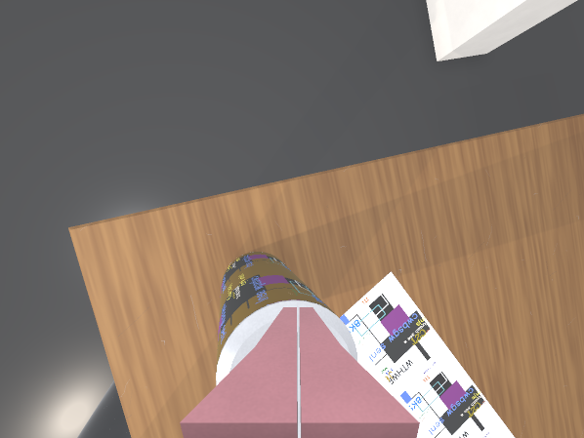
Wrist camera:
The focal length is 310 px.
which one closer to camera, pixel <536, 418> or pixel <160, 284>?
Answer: Should be pixel <160, 284>.
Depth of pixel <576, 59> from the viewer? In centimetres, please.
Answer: Approximately 121.0 cm.
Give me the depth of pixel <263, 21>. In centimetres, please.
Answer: The camera is 95.6 cm from pixel <263, 21>.
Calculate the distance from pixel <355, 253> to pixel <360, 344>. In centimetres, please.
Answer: Just about 7.8 cm.
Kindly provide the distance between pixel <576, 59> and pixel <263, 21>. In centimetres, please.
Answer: About 122.2 cm, straight-line.
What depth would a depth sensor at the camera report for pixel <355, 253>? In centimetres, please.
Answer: Its depth is about 25.6 cm.
